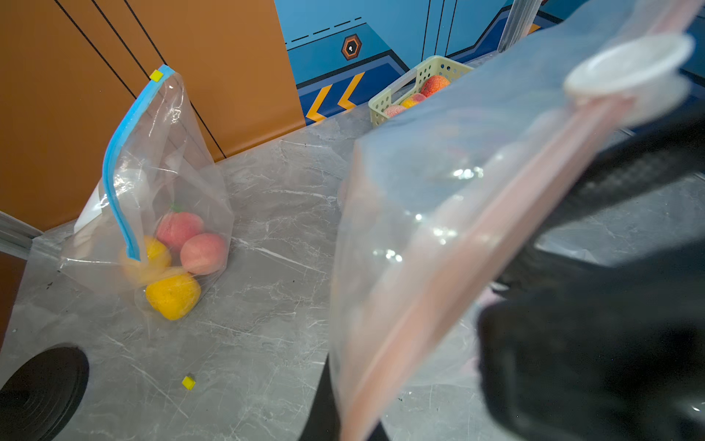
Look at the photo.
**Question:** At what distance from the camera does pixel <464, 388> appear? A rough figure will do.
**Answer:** 30 centimetres.

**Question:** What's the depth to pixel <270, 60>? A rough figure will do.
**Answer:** 47 centimetres.

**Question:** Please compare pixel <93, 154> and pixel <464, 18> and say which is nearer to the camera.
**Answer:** Pixel <93, 154>.

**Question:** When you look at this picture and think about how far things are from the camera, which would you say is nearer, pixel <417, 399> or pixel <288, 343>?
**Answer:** Pixel <417, 399>.

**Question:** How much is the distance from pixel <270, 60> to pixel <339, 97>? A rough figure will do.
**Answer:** 18 centimetres.

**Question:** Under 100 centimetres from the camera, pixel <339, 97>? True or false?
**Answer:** True.

